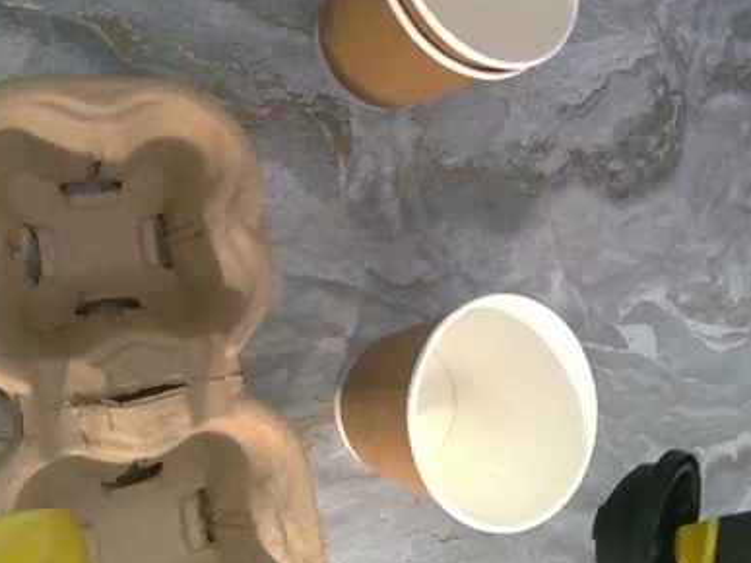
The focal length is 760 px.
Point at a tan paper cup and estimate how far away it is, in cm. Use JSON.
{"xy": [470, 406], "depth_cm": 36.4}
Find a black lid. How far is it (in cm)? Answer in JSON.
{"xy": [656, 501], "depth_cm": 32.2}
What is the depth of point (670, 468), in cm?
33.1
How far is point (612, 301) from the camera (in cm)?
44.9
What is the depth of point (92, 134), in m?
0.259
